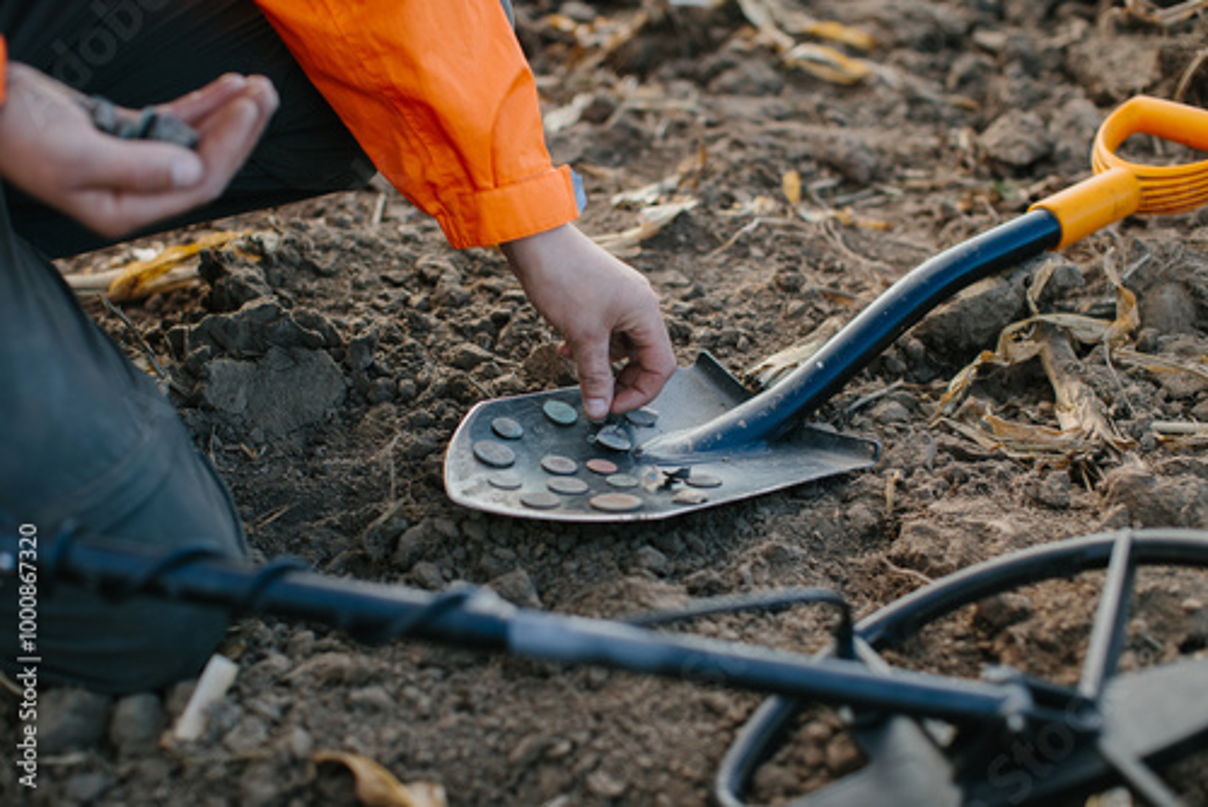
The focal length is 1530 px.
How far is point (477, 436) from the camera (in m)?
0.931
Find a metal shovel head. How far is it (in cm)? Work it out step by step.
Position in the image: (610, 455)
Edges: (445, 460), (875, 445)
Span in pixels = √((875 - 445)² + (460 - 445)²) = 430 px
Physical span ≈ 26.1 cm
Distance = focal length × physical span / span in pixels = 1530 × 26.1 / 430 = 92.9 cm
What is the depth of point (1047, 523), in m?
0.891
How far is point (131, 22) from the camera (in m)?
0.899
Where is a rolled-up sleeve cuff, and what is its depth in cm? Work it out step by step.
Position in the image: (510, 211)
Edges: (440, 228), (576, 194)
Span in pixels = √((576 - 440)² + (228 - 194)²) = 140 px
Physical span ≈ 7.8 cm
Distance = focal length × physical span / span in pixels = 1530 × 7.8 / 140 = 85.2 cm
